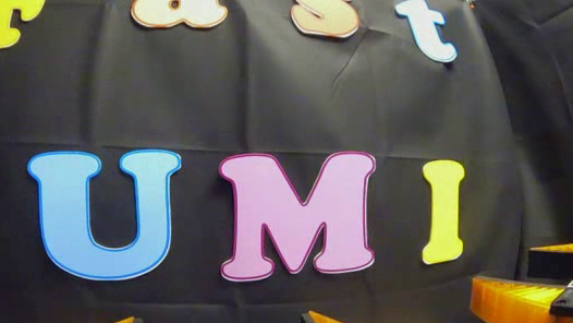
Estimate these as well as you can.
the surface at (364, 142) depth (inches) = 32.8
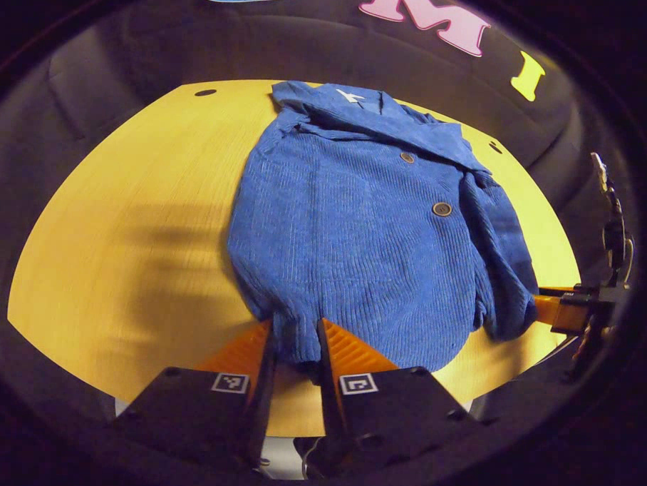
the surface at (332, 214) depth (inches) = 8.0
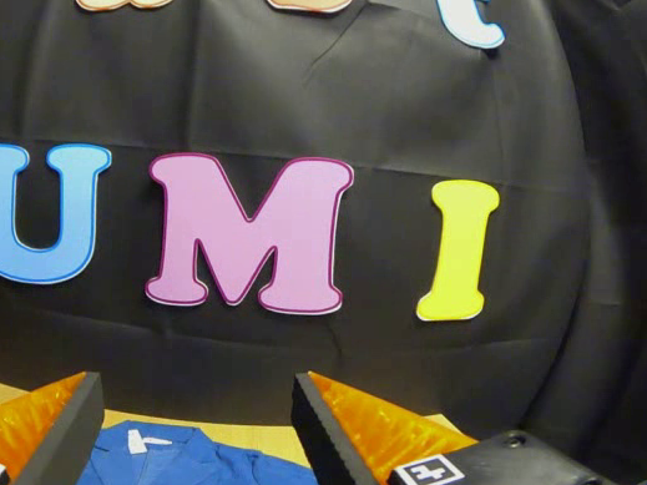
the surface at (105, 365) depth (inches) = 27.3
